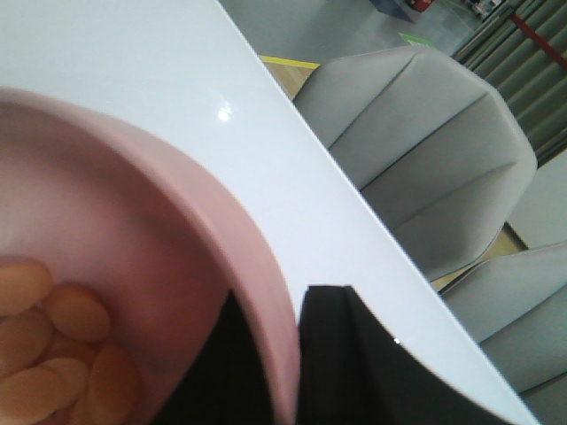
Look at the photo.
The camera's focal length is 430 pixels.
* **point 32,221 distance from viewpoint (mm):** 148
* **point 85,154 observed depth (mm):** 126
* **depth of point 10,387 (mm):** 143
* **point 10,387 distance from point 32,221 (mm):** 54
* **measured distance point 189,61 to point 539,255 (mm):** 652
